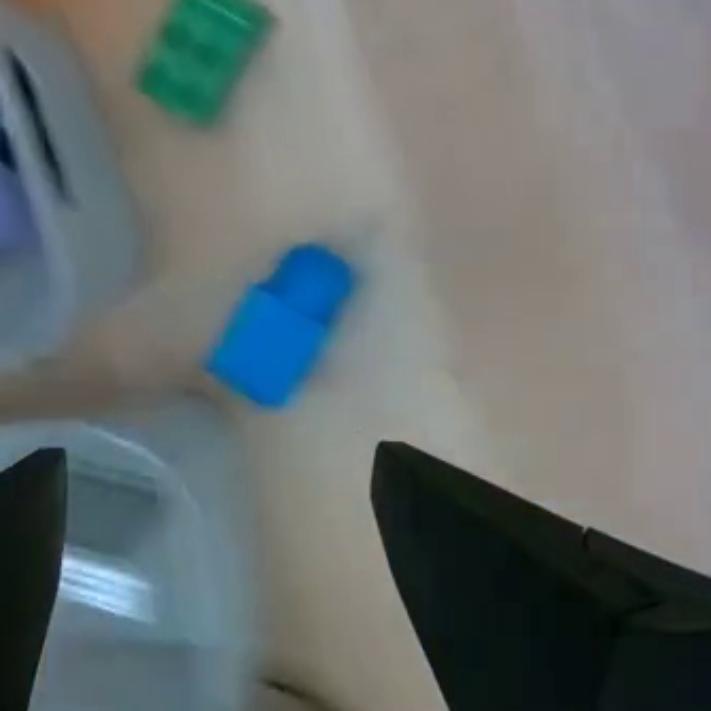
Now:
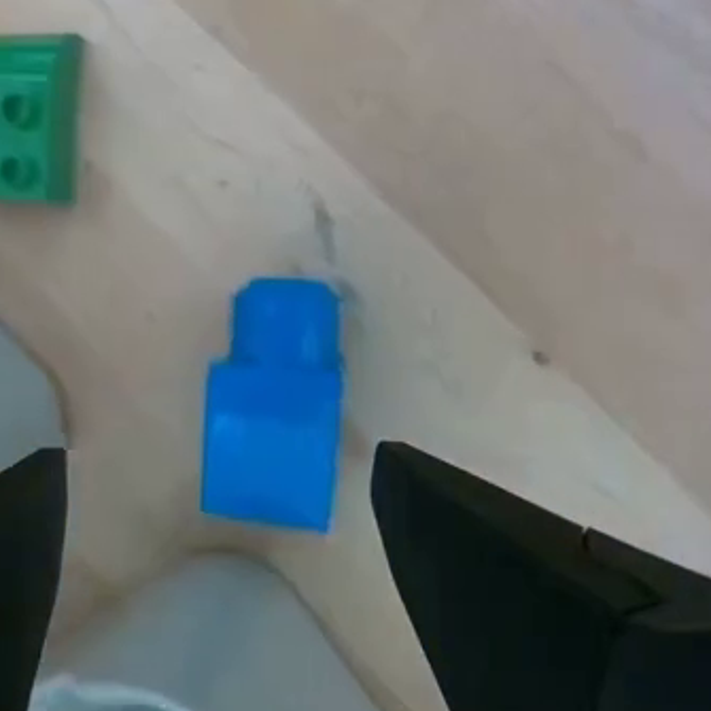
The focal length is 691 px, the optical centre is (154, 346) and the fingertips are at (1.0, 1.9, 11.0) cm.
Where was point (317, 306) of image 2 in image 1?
[336, 281]
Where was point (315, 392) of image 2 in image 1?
[308, 332]
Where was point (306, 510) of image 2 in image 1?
[270, 394]
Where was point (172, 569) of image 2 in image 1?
[170, 401]
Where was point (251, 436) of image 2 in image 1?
[258, 340]
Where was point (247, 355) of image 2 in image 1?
[280, 292]
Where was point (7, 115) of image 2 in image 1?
[202, 54]
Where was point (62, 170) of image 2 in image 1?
[215, 105]
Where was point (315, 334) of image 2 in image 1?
[325, 297]
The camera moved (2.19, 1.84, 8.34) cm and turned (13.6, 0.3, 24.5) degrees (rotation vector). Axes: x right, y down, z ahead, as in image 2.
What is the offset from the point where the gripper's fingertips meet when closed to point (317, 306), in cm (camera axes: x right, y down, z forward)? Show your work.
In image 1: (336, 281)
Lens distortion: small
Corrected for the turn = (336, 281) rotated by (-13.6, -0.3, -24.5) degrees = (322, 372)
Parallax in y = 372 - 306 = 66 px
Pixels from centre = 372 - 346 = 26 px
Depth = (focal length × move down - pixels from centre × move ahead) / parallax = (691 × 1.84 - 26 × 8.34) / 66 = (1271.44 - 216.84) / 66 = 1054.6 / 66 = 16.0 cm
Right of the camera = (x - centre x) × depth / focal length = (317 - 154) × 16.0 / 691 = 3.8 cm
Down from the camera = (y - centre y) × depth / focal length = (306 - 346) × 16.0 / 691 = -0.9 cm
Offset = (right, down, depth) - fingertips = (3.8, -0.9, 16.0) - (1.0, 1.9, 11.0) = (2.8, -2.8, 5.0) cm
Between the fingers? no
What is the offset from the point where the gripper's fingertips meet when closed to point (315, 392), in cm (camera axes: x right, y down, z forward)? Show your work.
In image 1: (308, 332)
Lens distortion: small
Corrected for the turn = (308, 332) rotated by (-13.6, -0.3, -24.5) degrees = (321, 430)
Parallax in y = 430 - 392 = 38 px
Pixels from centre = 430 - 346 = 84 px
Depth = (focal length × move down - pixels from centre × move ahead) / parallax = (691 × 1.84 - 84 × 8.34) / 38 = (1271.44 - 700.56) / 38 = 570.88 / 38 = 15.0 cm
Right of the camera = (x - centre x) × depth / focal length = (315 - 154) × 15.0 / 691 = 3.5 cm
Down from the camera = (y - centre y) × depth / focal length = (392 - 346) × 15.0 / 691 = 1.0 cm
Offset = (right, down, depth) - fingertips = (3.5, 1.0, 15.0) - (1.0, 1.9, 11.0) = (2.5, -0.9, 4.0) cm
Between the fingers? no
